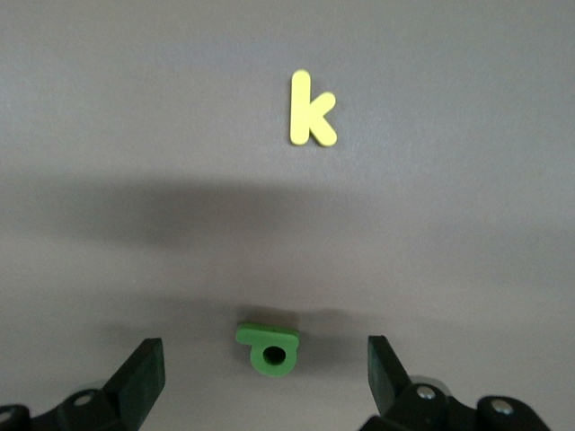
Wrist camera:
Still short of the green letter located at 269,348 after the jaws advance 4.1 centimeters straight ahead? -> nope
